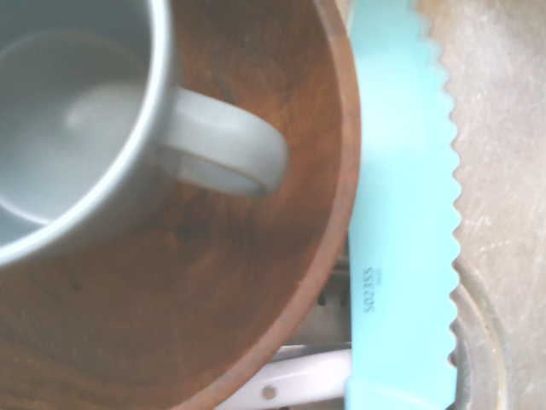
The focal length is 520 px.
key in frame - 0
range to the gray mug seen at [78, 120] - 16.5 centimeters
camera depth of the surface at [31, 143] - 16.4 centimeters
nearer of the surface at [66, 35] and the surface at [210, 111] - the surface at [210, 111]
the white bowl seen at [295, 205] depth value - no white bowl in view
